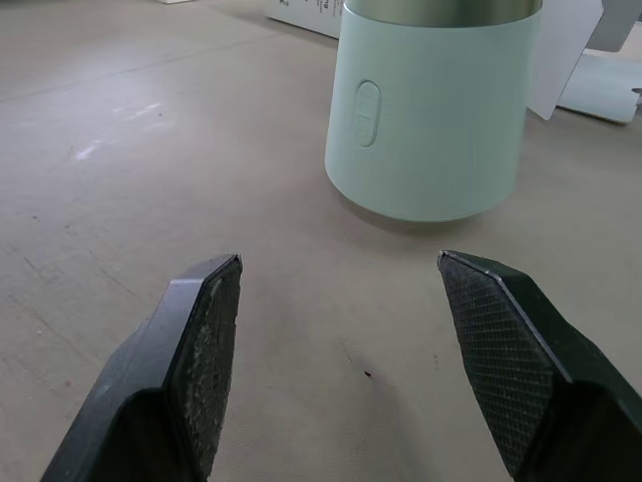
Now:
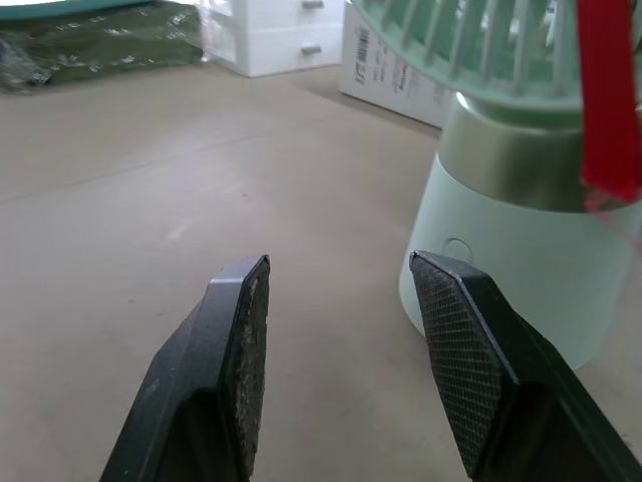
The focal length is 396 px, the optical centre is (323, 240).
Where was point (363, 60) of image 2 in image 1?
out of view
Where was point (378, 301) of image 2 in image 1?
[300, 200]
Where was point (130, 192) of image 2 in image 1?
[30, 117]
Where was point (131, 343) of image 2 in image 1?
[36, 255]
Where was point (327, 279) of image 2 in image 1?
[248, 184]
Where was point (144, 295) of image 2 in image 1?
[50, 211]
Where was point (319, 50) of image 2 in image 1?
out of view
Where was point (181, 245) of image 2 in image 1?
[90, 164]
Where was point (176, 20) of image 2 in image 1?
out of view
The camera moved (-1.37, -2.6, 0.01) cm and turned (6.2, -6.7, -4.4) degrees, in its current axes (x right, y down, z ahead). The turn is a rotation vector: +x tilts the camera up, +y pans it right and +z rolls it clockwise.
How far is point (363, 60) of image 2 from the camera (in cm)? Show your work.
In image 1: out of view, so can't triangulate
Depth by eye ≈ 37.8 cm
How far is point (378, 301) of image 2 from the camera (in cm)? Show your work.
In image 1: (300, 200)
Lens distortion: small
Without the rotation = (300, 200) rotated by (-6.2, 6.7, 4.4) degrees = (348, 243)
Shift in y = 243 − 301 = -58 px
Pixels from centre = 243 − 240 = 3 px
Depth = (focal length × move down − pixels from centre × move ahead) / shift = (396 × (-2.6) − 3 × 0.01) / (-58) = (-1029.6 − 0.03) / (-58) = -1029.63 / (-58) = 17.8 cm
